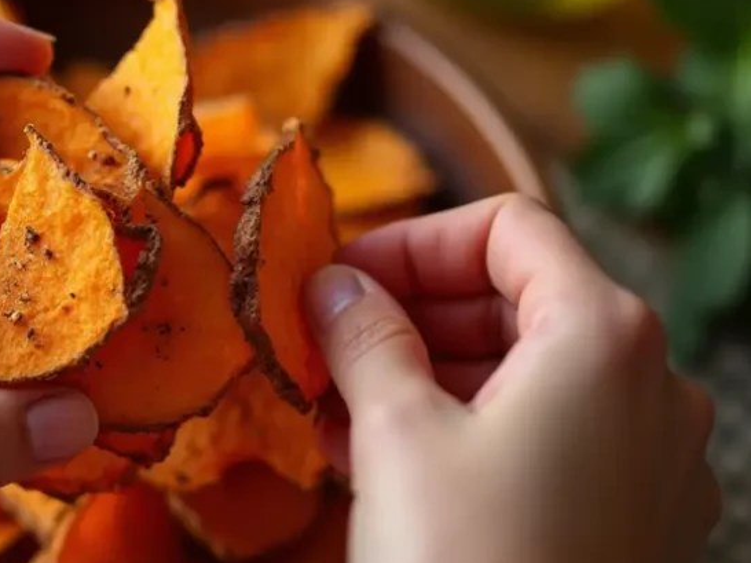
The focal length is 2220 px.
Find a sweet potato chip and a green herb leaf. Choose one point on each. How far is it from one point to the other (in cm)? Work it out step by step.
Sweet potato chip: pixel (284, 267), depth ≈ 51.6 cm
Green herb leaf: pixel (718, 255), depth ≈ 66.7 cm
Offset in the image plane ≈ 14.3 cm
Depth offset = 66.7 - 51.6 = 15.1 cm
Distance = √(offset in the image plane² + depth offset²) = √(14.3² + 15.1²) = 20.8 cm
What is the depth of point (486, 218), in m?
0.54
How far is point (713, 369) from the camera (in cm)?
68.7
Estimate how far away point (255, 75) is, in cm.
64.6
